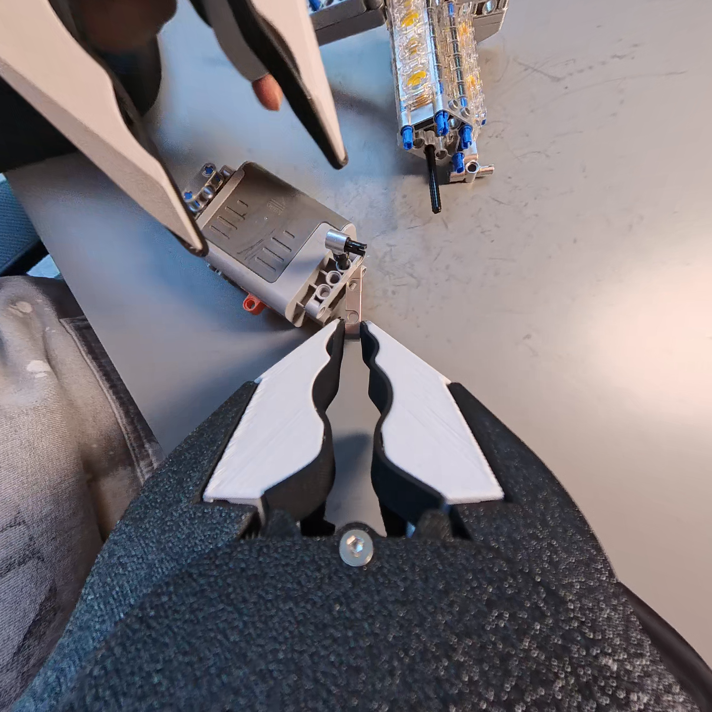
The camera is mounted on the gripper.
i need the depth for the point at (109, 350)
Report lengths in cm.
17.3

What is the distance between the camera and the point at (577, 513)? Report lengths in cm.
6.1

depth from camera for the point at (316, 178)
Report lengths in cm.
18.0

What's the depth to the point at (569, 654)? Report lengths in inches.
1.6

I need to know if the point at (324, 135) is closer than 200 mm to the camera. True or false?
true

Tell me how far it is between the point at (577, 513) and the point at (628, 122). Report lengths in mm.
224

